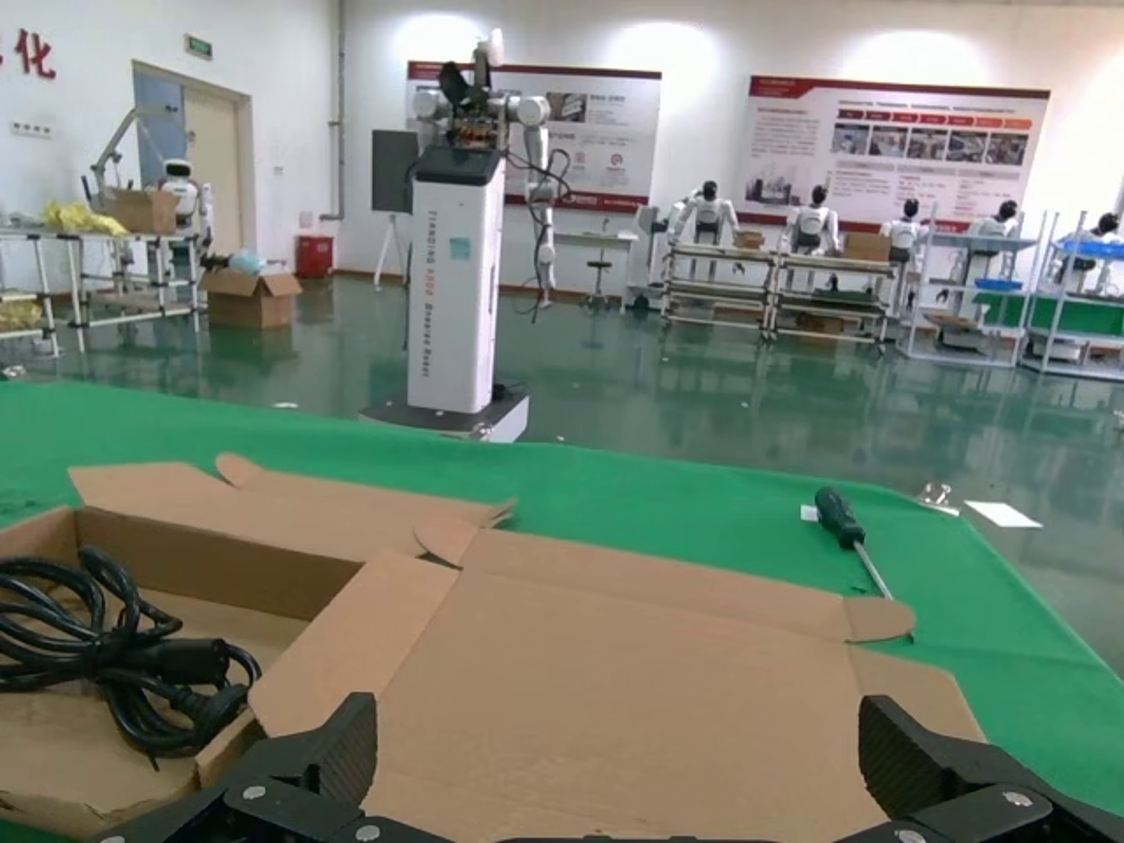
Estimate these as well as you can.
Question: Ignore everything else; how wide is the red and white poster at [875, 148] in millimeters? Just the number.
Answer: 1170

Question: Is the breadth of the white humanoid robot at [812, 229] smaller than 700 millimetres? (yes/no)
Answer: yes

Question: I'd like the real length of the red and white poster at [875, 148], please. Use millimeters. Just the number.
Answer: 2539

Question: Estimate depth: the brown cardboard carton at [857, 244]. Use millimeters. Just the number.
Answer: 6137

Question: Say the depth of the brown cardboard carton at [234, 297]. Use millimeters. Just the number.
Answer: 5186

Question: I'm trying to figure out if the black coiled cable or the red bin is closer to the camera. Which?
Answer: black coiled cable

